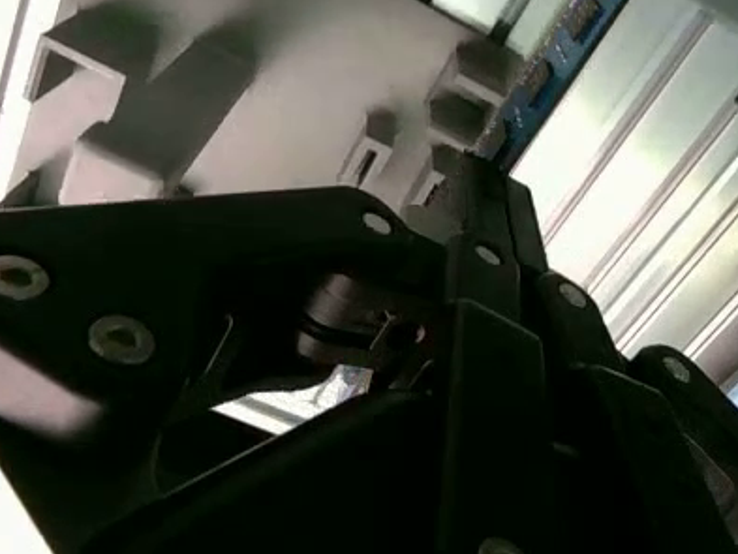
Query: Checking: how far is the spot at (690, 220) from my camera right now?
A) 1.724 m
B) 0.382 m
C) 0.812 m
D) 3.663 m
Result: B
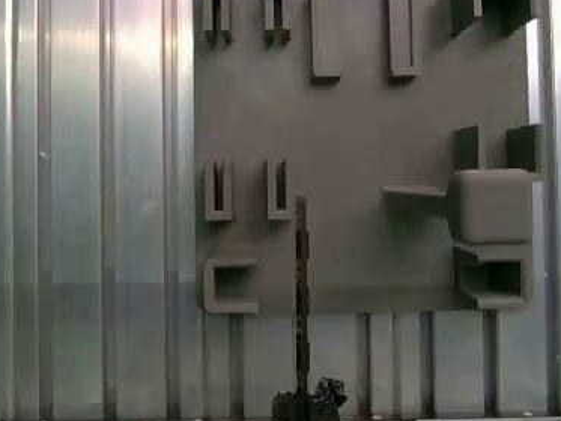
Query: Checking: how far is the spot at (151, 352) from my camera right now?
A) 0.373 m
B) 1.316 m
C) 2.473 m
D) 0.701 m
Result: A
